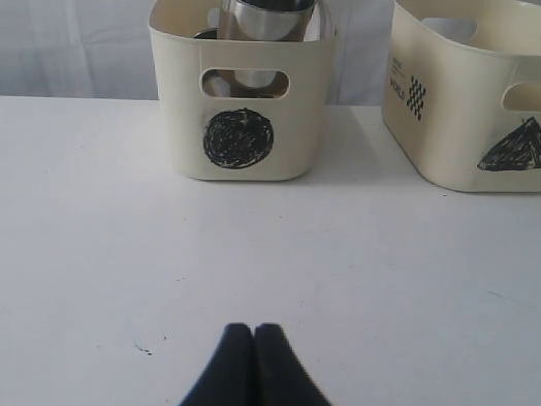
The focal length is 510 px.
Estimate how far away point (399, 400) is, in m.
0.306
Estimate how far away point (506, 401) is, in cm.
30.9
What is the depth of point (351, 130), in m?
0.633
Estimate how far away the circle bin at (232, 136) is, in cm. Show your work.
Actual span ~ 15.5 cm
Edges: (158, 90), (326, 90)
Span in the image = 326 - 158 = 168 px
Distance = focal length * actual span / span in the image = 510 * 15.5 / 168 = 47.1 cm
